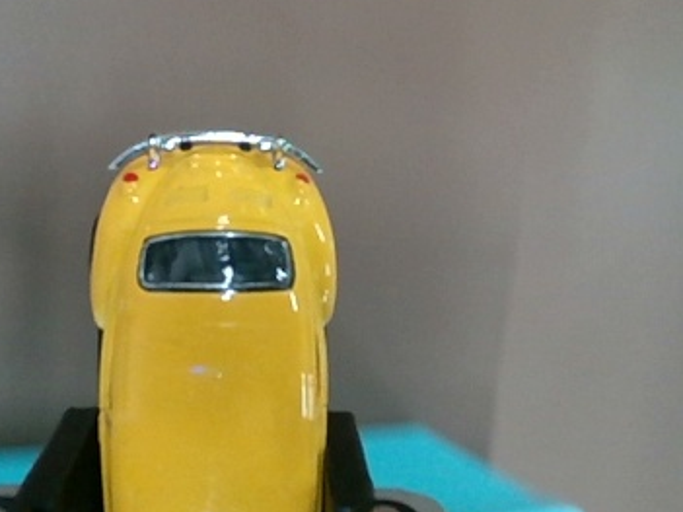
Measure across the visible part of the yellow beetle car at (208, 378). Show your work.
True size ≈ 4.0 cm
Edge pixels: (100, 378), (325, 378)
Size in the image = 325 - 100 = 225 px
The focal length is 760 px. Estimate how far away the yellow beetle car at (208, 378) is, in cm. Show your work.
Distance = focal length × true size / size in the image = 760 × 4.0 / 225 = 13.5 cm
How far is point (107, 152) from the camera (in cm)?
31.0
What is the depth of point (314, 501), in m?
0.13
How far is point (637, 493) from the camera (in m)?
0.44
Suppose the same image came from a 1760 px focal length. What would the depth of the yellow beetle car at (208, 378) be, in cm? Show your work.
Distance = focal length × true size / size in the image = 1760 × 4.0 / 225 = 31.3 cm
